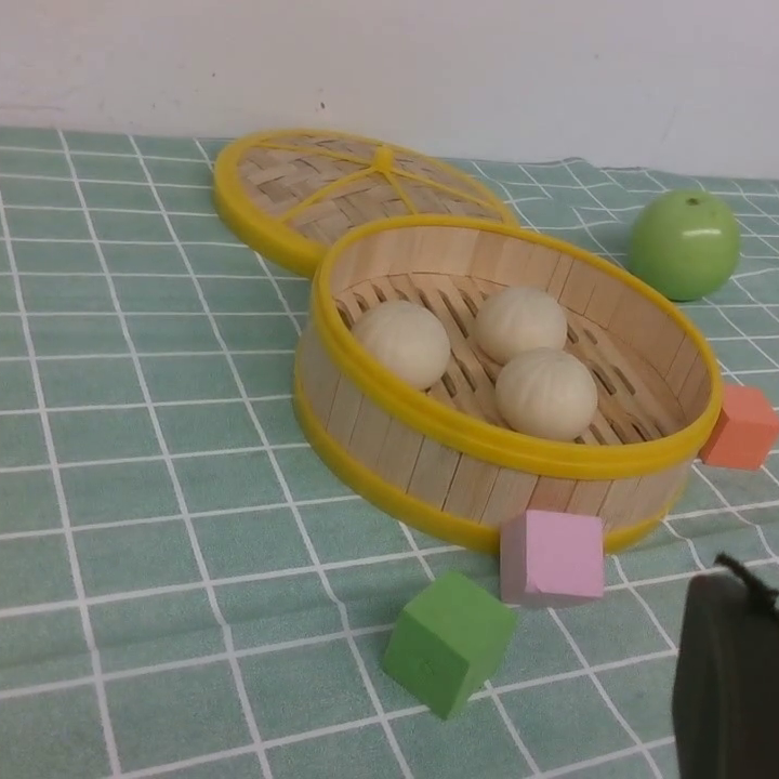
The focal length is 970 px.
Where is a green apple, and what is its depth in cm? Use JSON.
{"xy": [683, 241], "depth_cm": 69.1}
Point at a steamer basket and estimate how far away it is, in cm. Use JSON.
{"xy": [423, 452], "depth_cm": 43.4}
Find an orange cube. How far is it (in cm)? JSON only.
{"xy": [746, 434], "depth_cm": 54.9}
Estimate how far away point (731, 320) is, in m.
0.723
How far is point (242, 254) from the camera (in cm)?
61.3
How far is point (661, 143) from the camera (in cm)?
92.6
